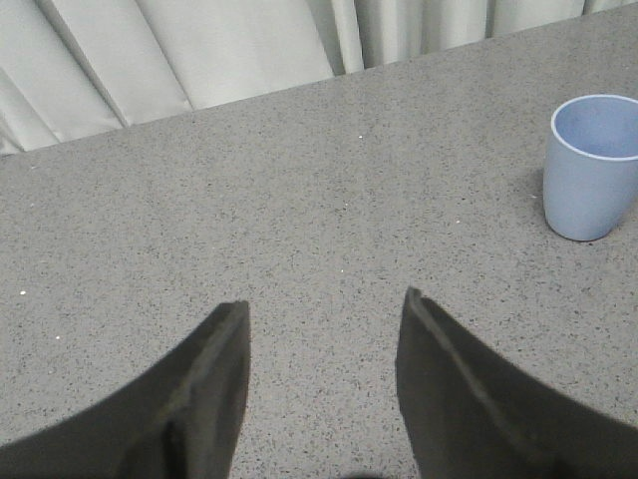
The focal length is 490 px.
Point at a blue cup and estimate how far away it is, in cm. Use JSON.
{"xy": [590, 165], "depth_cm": 34.7}
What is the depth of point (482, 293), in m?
0.405
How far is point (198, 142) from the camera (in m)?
0.613
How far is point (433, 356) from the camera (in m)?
0.096
